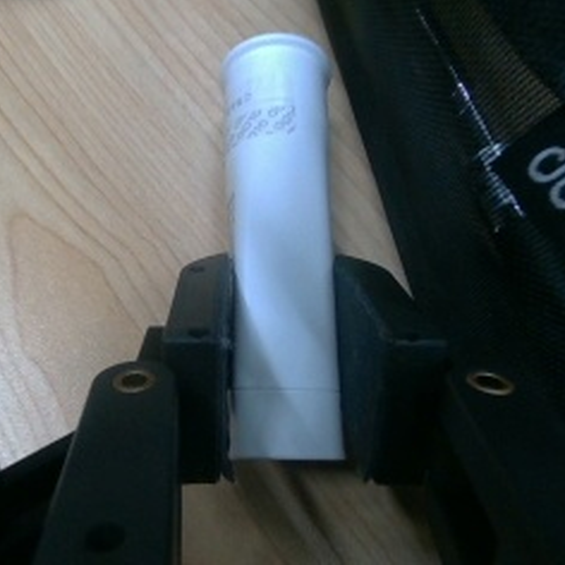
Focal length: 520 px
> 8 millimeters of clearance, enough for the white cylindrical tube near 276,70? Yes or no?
No.
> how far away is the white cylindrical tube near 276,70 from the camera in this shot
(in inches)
Roughly 4 inches.
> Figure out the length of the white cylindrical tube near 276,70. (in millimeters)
About 82 millimeters.
